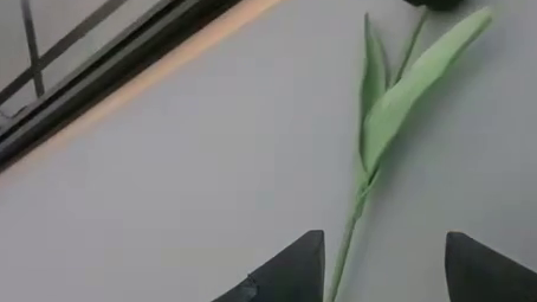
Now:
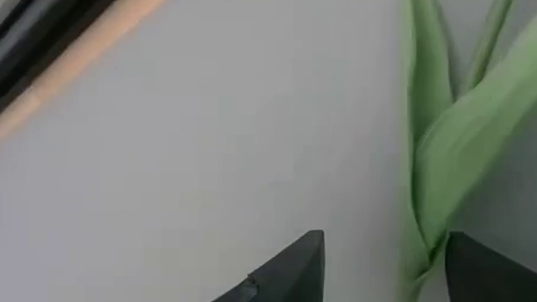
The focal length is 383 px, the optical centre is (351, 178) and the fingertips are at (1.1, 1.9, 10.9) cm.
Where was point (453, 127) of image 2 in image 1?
[383, 106]
